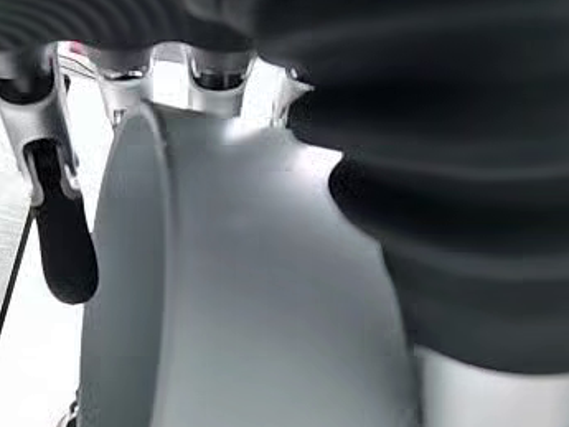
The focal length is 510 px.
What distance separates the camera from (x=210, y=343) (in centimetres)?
7.9

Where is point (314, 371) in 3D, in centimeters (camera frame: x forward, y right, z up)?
(7.8, 0.4, -2.4)

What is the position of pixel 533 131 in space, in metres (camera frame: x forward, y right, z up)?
(0.051, 0.022, 0.007)

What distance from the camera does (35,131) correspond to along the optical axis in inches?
4.91

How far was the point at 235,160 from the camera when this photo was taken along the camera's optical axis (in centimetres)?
8.9

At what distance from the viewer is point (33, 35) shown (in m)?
0.093

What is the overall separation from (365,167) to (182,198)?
0.104 feet

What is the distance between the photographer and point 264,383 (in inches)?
3.09

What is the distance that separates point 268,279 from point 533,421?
39 millimetres

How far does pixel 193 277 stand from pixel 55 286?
0.072m

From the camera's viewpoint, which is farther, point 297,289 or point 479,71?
point 297,289

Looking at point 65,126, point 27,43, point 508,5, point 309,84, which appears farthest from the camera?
point 65,126

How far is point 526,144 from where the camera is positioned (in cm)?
5.1

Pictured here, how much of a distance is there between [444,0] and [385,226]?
2.5 centimetres

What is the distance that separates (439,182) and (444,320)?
1.9cm

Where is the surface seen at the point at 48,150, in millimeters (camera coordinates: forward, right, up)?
(128, -61, 16)

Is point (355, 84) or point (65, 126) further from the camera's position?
point (65, 126)

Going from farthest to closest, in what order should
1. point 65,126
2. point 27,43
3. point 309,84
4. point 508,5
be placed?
point 65,126 > point 27,43 > point 309,84 > point 508,5

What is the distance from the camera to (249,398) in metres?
0.079

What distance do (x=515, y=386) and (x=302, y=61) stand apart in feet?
0.159

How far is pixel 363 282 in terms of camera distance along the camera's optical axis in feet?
0.268

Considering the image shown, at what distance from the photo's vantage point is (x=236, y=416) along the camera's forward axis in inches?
3.13

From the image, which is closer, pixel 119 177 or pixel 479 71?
pixel 479 71
